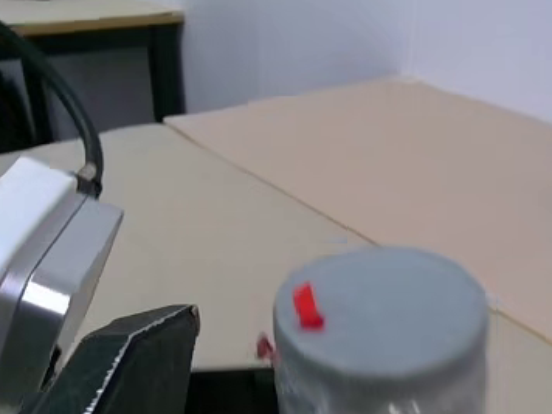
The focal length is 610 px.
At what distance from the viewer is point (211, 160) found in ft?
2.031

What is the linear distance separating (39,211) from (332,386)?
0.071m

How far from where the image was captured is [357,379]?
0.421 feet

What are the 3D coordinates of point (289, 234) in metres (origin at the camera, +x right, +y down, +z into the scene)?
(0.011, 0.022, 0.475)

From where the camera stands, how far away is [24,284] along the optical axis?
117 millimetres

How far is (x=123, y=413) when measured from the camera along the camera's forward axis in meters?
0.070

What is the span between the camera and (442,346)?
0.133 metres

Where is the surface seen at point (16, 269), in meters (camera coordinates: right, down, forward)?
(-0.048, 0.012, 0.118)

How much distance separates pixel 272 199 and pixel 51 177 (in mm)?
397

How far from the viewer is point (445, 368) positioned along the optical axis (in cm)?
13.0

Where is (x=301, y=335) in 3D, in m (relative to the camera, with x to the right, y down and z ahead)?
(0.006, 0.030, 0.139)

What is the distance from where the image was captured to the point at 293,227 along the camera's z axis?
0.486 meters

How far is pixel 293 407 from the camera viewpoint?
0.467 ft

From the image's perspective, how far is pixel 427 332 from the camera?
13.8cm

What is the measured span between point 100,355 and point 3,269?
2.00 inches

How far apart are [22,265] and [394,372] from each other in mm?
77
